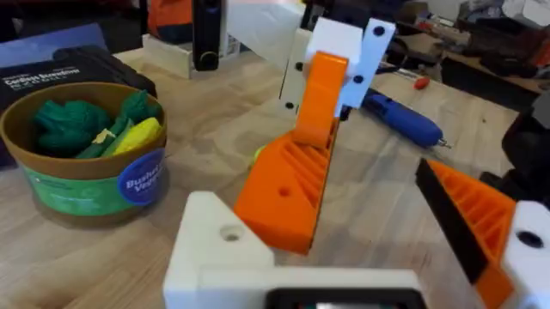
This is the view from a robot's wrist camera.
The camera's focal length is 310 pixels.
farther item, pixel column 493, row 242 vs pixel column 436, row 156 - Pixel column 436, row 156.
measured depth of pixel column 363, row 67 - 23.0 centimetres.
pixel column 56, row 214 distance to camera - 31.1 centimetres.
